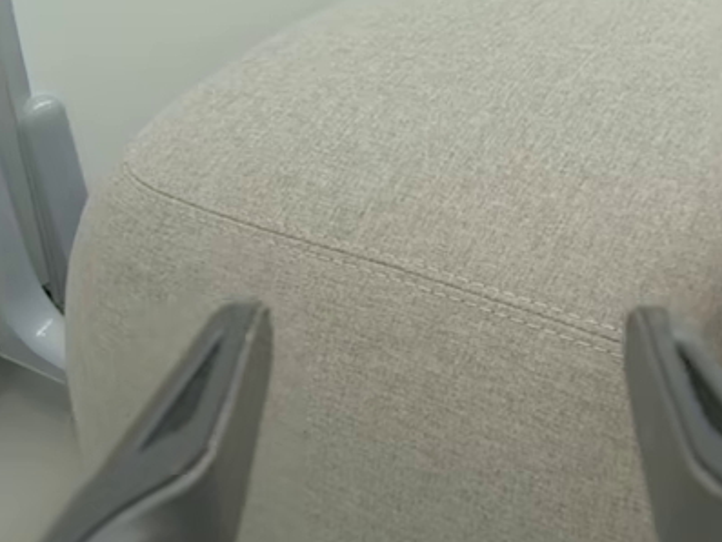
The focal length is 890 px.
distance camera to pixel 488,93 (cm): 43.5
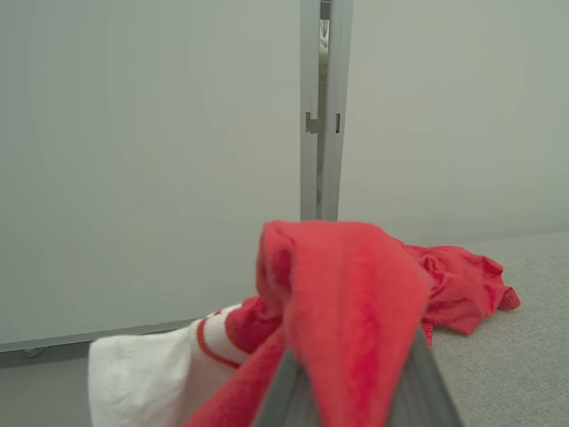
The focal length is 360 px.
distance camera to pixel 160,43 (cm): 60.9
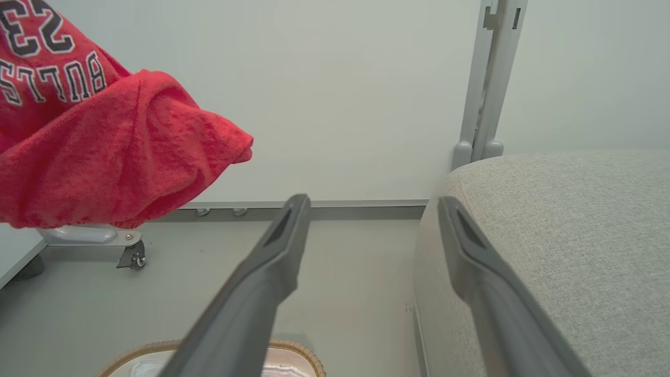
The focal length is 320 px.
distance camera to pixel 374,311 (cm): 63.8
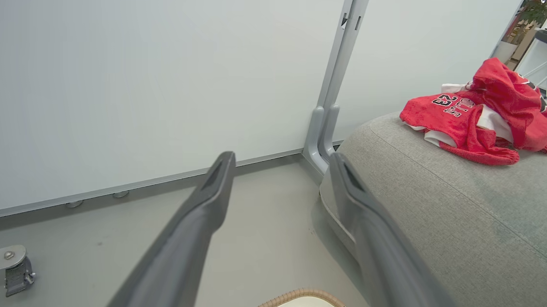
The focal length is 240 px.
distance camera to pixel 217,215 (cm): 8.9
